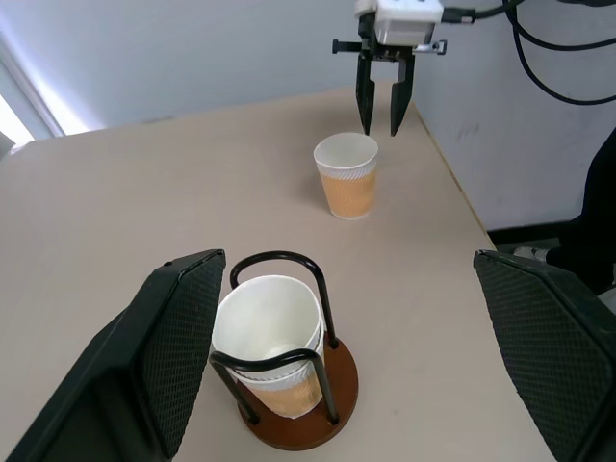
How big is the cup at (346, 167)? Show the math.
Actual size ≈ 9.5 cm
Endpoints: (346, 133), (346, 218)
Size in pixels = 218 − 133 = 85 px
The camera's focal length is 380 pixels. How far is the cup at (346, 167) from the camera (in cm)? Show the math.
Distance = focal length × actual size ÷ size in pixels = 380 × 9.5 ÷ 85 = 42.5 cm
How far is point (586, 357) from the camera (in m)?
0.06
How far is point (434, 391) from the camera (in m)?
0.29
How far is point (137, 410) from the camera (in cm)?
6.1
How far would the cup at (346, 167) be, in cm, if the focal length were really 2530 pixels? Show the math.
Distance = focal length × actual size ÷ size in pixels = 2530 × 9.5 ÷ 85 = 282.8 cm
